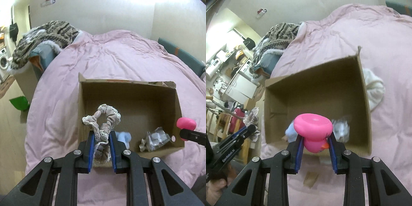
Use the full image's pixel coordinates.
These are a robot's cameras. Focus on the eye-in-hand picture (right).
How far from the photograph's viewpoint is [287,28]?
749 mm

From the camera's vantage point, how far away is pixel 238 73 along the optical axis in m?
2.114

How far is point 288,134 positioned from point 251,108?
7.166 ft

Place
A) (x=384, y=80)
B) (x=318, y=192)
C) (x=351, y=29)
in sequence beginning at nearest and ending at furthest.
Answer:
(x=318, y=192) < (x=384, y=80) < (x=351, y=29)

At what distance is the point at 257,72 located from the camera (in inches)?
22.00

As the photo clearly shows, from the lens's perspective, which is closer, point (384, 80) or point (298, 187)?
point (298, 187)

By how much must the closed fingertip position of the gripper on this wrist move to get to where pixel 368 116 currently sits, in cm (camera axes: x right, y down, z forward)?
(8.3, -2.5, 0.5)

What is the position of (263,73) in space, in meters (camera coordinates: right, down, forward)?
(-0.298, -0.194, 0.573)

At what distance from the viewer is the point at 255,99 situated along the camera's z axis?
232.3 centimetres

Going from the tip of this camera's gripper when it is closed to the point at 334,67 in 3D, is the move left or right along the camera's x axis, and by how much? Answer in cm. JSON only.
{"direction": "right", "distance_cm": 4.3}

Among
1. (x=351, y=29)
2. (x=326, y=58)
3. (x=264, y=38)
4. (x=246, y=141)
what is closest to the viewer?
(x=326, y=58)

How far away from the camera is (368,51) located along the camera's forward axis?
33.5 cm

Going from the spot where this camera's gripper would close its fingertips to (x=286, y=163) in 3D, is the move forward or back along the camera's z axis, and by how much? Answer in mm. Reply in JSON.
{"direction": "back", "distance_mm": 58}

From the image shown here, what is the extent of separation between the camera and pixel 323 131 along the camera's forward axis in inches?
3.75

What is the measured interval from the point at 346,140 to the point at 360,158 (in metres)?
0.168

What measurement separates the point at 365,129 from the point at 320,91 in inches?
6.78

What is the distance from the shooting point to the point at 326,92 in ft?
0.940

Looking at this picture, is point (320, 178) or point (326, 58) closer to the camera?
point (320, 178)

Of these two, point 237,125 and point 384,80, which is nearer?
point 384,80

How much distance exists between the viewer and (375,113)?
0.711 ft

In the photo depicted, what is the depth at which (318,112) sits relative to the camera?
293 mm

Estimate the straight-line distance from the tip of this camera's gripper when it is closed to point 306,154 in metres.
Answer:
0.177

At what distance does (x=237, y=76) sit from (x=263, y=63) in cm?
233.8

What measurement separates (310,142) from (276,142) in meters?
0.223

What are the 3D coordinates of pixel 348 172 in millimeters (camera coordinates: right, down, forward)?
(26, 48, 50)

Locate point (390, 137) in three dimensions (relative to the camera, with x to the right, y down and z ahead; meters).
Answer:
(0.197, 0.082, 0.165)

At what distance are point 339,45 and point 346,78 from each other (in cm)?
38.2
